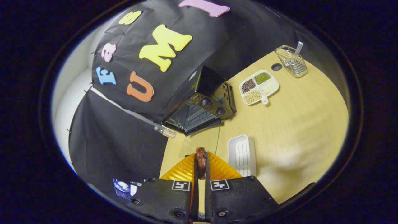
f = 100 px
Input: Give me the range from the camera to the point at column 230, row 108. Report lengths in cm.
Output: It's 37.5cm away.
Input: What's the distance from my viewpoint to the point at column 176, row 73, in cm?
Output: 64.6cm.
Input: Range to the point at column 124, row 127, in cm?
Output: Approximately 91.8cm.
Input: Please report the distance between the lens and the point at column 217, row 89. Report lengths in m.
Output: 0.374m or so.
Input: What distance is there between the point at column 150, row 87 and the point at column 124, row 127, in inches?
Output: ~26.3in
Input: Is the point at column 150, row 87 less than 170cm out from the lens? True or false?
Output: true
